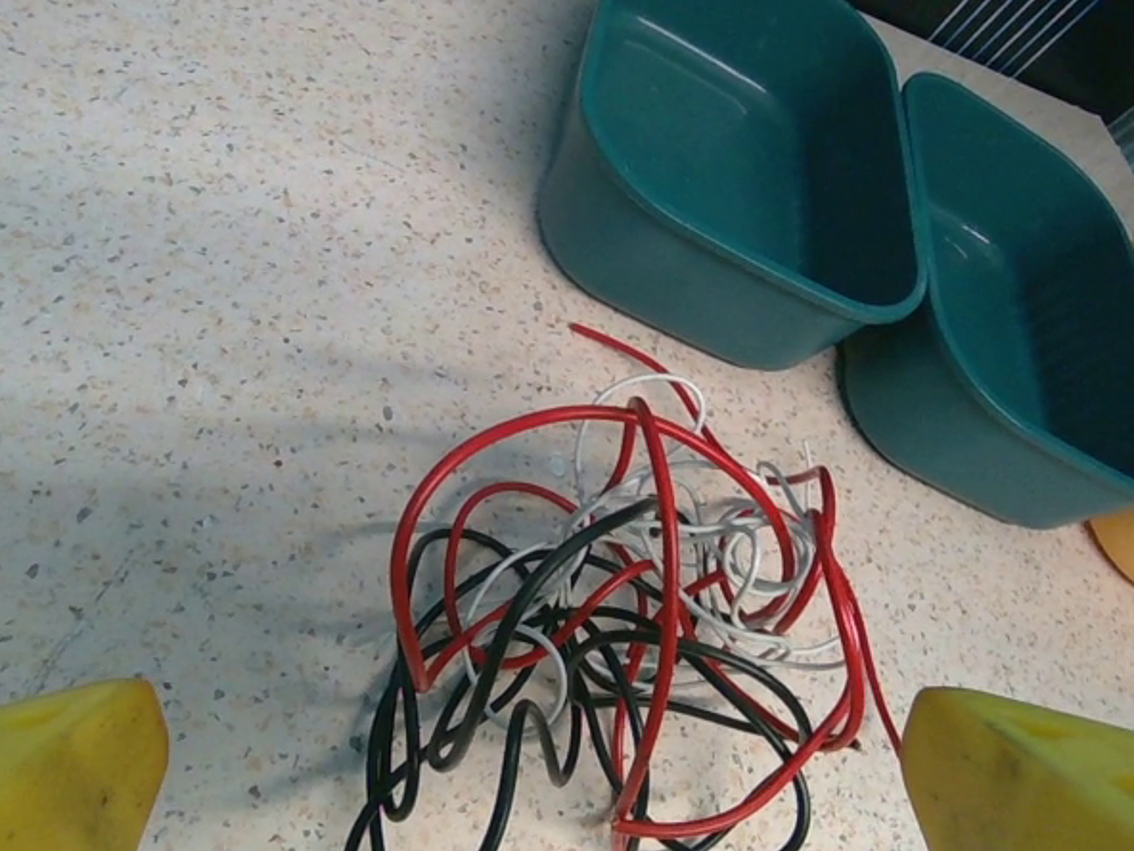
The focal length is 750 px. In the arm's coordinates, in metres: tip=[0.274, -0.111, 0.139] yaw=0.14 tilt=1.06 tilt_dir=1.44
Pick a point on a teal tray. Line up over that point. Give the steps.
Teal tray: at (726, 194)
Going straight down, the gripper lands at: (325, 802)
Offset right in the image ≈ 0.165 m
Offset up in the image ≈ 0.294 m
Image right, in the arm's axes = (cos(yaw), sin(yaw)) = (cos(0.14), sin(0.14)) = (0.990, 0.140)
Image up, in the arm's axes = (-sin(yaw), cos(yaw)) = (-0.140, 0.990)
Move = offset right · image right + offset up · image up = 0.165 · (0.990, 0.140) + 0.294 · (-0.140, 0.990) = (0.122, 0.314) m
Target = tip + move = (0.274, -0.111) + (0.122, 0.314) = (0.396, 0.203) m
Length of the move = √(0.122² + 0.314²) = 0.337 m
Lined up before the move (within 0.02 m)? 0.337 ≥ 0.02, so no
